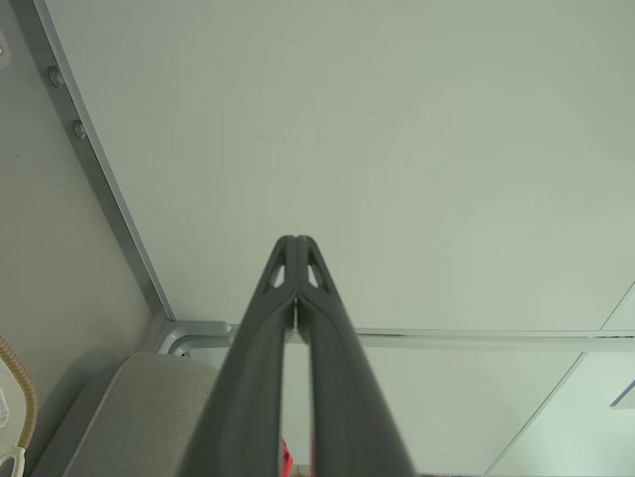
1. In this picture, how far from the camera is pixel <108, 391>?
56.4 centimetres
2. How much distance lies between pixel <403, 267> and pixel <581, 199>, point to point?
35.2 centimetres
3. i need the depth for pixel <188, 371>
61.8 centimetres
4. which one is more distant pixel <581, 199> or pixel <440, 114>
pixel <581, 199>
